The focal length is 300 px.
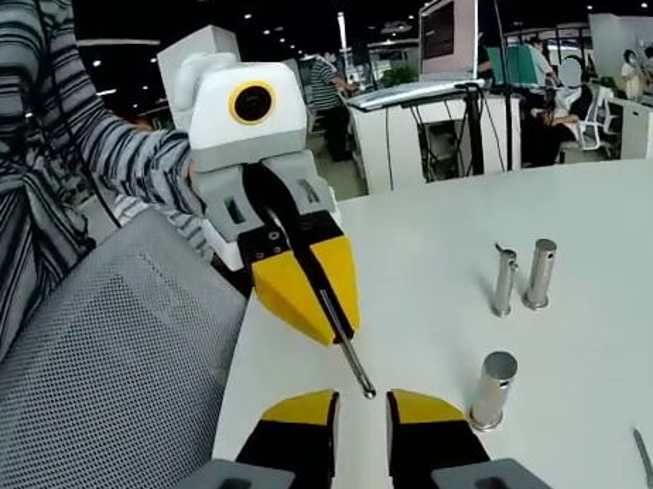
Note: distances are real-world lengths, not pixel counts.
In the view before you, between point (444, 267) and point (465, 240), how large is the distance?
0.06m

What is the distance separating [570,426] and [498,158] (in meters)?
2.10

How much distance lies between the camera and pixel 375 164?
2083 millimetres

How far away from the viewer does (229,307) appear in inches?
12.78

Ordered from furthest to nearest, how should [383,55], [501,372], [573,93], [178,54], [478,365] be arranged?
1. [383,55]
2. [178,54]
3. [573,93]
4. [478,365]
5. [501,372]

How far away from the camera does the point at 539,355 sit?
0.18 meters

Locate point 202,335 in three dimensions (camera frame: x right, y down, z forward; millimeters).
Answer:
(-128, 91, 278)

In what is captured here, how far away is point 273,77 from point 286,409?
166 mm

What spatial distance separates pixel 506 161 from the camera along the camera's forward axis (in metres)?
1.76

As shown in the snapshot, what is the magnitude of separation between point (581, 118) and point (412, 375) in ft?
8.56

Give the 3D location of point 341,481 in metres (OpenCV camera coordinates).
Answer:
(0.007, 0.149, 0.146)

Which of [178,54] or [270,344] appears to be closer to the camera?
[270,344]

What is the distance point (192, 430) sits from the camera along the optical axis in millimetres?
209

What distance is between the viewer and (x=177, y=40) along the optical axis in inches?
133.76

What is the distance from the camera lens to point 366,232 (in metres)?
0.42

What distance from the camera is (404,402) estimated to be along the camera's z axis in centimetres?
9.4

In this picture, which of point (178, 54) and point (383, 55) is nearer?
point (178, 54)
